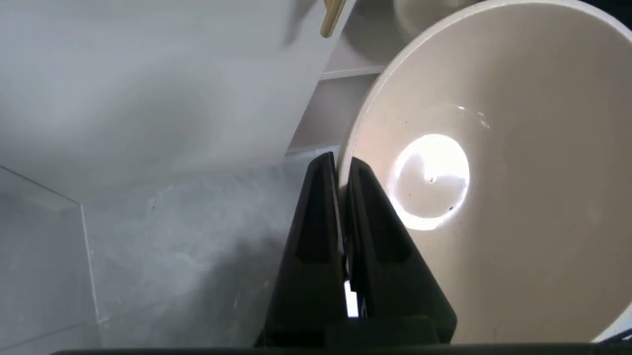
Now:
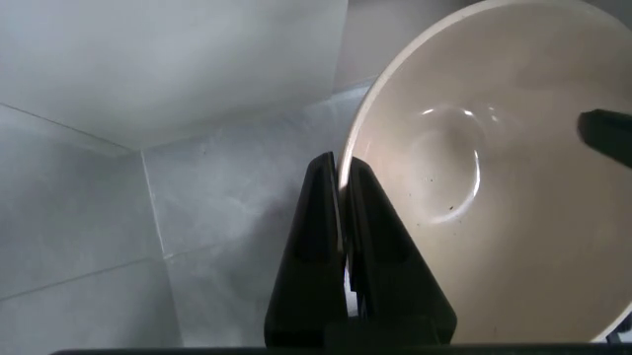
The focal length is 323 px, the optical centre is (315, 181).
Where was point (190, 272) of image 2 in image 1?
[127, 336]
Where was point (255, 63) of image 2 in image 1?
[232, 130]
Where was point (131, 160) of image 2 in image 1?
[71, 214]
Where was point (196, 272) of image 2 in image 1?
[134, 336]
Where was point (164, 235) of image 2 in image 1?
[100, 296]
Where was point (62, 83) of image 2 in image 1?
[48, 137]
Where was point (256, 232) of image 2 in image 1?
[203, 288]
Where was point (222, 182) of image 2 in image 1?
[170, 238]
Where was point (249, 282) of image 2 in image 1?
[194, 342]
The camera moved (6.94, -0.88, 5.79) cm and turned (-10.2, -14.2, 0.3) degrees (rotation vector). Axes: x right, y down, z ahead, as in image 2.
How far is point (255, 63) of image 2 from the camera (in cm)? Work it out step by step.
In image 1: (232, 130)
Lens distortion: small
Without the rotation = (232, 130) rotated by (10.2, 14.2, -0.3) degrees = (312, 71)
Disparity in x = 312 - 255 = 57 px
Pixels from centre = 312 - 315 = -3 px
Depth = (focal length * move right - pixels from centre * move ahead) / disparity = (323 * 6.94 - (-3) * 5.79) / 57 = (2241.62 - (-17.37)) / 57 = 2258.99 / 57 = 39.6 cm
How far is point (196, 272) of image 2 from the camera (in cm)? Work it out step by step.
In image 1: (134, 336)
Lens distortion: small
Without the rotation = (134, 336) rotated by (10.2, 14.2, -0.3) degrees = (236, 260)
Disparity in x = 236 - 196 = 40 px
Pixels from centre = 236 - 315 = -79 px
Depth = (focal length * move right - pixels from centre * move ahead) / disparity = (323 * 6.94 - (-79) * 5.79) / 40 = (2241.62 - (-457.41)) / 40 = 2699.03 / 40 = 67.5 cm
